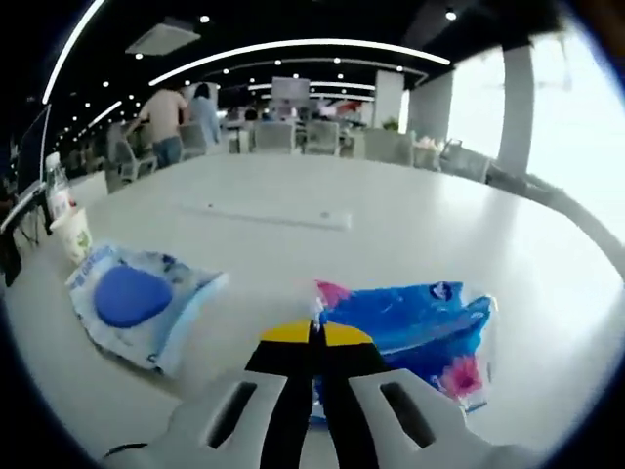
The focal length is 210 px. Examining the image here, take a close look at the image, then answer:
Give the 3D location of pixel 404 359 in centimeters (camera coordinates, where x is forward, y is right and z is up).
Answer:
(9.7, 5.2, -7.5)

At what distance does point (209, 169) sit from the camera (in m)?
0.592

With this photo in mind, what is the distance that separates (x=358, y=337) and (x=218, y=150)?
2.584 meters

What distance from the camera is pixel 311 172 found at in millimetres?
545

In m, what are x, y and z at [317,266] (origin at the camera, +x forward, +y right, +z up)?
(0.208, 0.002, -0.036)

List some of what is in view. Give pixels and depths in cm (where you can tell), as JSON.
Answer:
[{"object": "thin white strip", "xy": [270, 215], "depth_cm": 30.5}, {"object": "blue packet", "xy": [420, 327]}]

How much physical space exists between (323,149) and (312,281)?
2.743m

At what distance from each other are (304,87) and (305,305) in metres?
3.314

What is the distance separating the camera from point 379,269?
207 mm

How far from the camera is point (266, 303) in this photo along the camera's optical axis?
16.1 centimetres

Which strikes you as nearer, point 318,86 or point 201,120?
point 201,120

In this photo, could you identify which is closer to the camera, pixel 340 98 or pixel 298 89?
pixel 298 89

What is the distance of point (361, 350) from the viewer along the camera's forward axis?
76 millimetres

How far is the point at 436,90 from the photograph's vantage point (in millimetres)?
3292

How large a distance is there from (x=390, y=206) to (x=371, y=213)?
0.056 metres

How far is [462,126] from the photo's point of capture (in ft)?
8.564

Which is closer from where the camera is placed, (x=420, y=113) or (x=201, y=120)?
(x=201, y=120)

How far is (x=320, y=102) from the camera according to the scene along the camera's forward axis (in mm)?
5104
